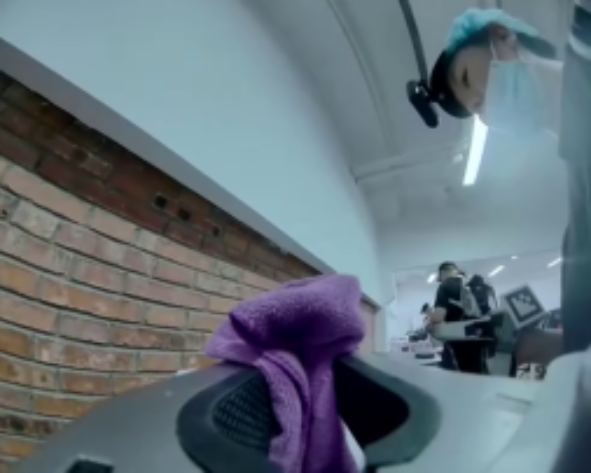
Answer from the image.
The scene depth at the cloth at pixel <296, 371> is 0.079 m.
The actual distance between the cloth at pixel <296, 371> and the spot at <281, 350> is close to 0.014 m.
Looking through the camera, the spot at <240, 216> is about 0.592 m away.
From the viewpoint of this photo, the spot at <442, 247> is 2.675 m away.
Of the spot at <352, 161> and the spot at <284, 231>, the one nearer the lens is the spot at <284, 231>.
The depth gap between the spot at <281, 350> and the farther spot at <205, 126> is 0.362 m.
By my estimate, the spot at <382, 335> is 2.576 m from the camera.
